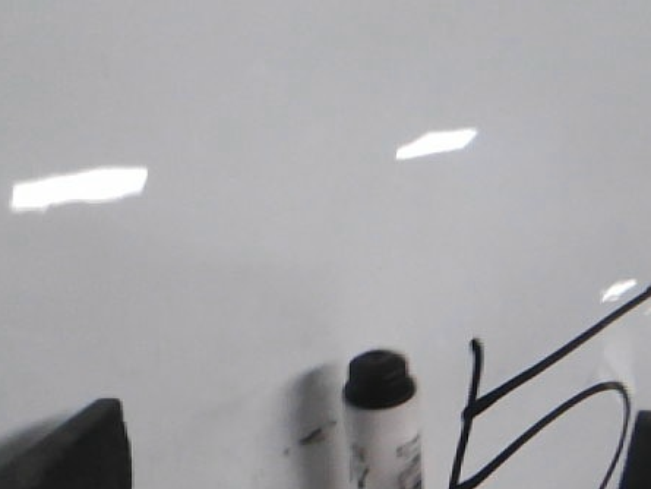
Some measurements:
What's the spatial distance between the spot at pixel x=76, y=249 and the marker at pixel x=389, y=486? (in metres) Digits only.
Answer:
0.085
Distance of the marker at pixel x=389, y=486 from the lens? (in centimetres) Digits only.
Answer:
16.4
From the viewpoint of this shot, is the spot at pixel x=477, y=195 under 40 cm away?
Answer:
Yep.
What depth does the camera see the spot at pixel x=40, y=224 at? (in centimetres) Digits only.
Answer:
13.1
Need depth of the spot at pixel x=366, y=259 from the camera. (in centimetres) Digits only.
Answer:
17.2
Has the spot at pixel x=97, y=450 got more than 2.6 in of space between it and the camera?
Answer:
Yep.
